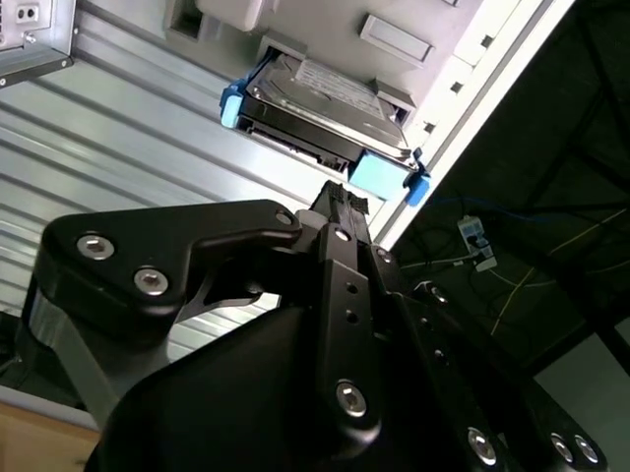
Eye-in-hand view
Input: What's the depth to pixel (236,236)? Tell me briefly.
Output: From the lens, pixel (236,236) is about 9.6cm away.
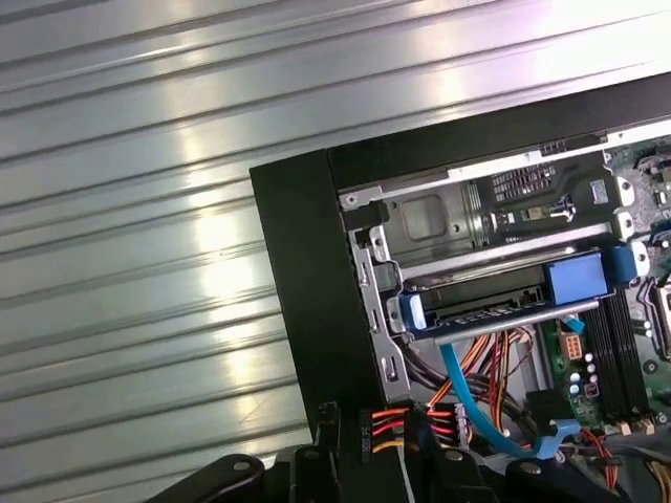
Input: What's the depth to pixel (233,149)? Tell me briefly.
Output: From the lens, pixel (233,149) is about 36.0cm away.
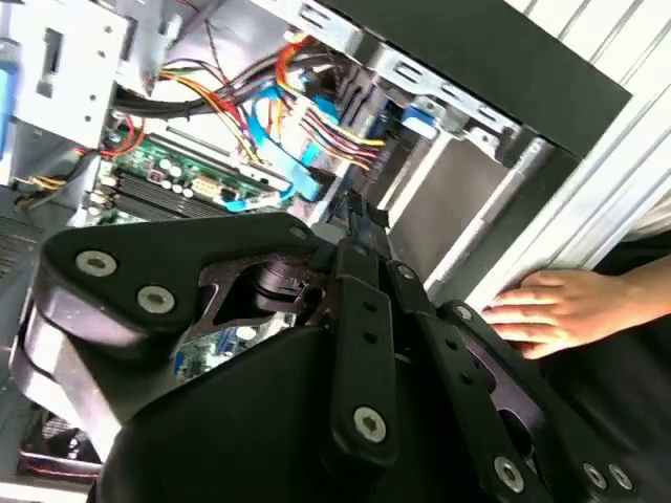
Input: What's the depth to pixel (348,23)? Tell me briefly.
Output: From the lens, pixel (348,23) is about 17.3cm away.
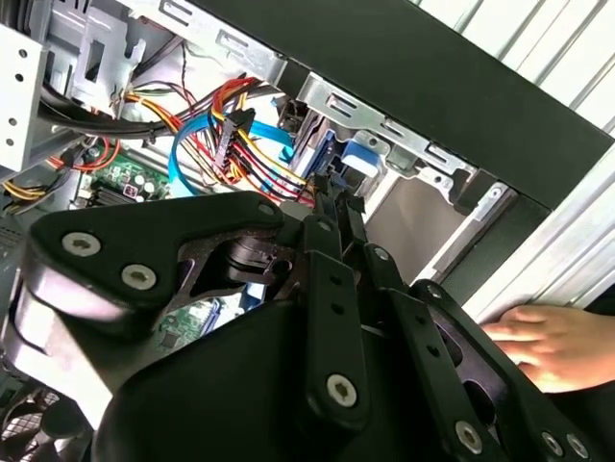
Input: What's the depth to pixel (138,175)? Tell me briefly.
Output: From the lens, pixel (138,175) is about 32.6cm away.
